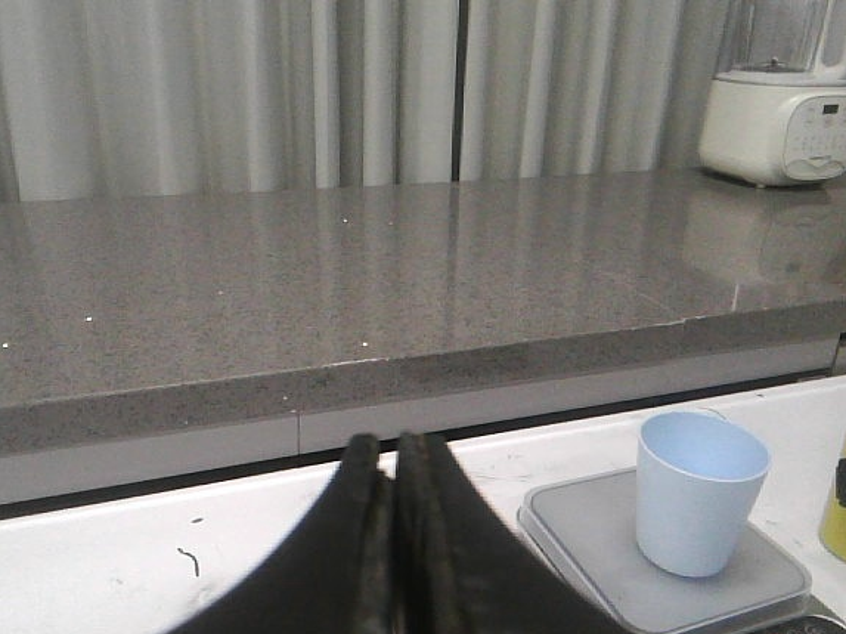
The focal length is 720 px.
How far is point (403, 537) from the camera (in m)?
0.11
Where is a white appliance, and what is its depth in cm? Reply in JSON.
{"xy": [781, 111], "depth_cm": 115.3}
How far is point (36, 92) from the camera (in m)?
1.01
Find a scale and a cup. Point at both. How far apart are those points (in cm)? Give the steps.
Scale: at (749, 621), depth ~ 43.8 cm
Cup: at (681, 516), depth ~ 43.3 cm
Gap in the image plane ~ 7.7 cm
Depth gap = 43.8 - 43.3 = 0.5 cm
Straight-line distance = sqrt(gap in the image plane**2 + depth gap**2) = sqrt(7.7**2 + 0.5**2) = 7.7 cm
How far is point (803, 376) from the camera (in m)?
0.80
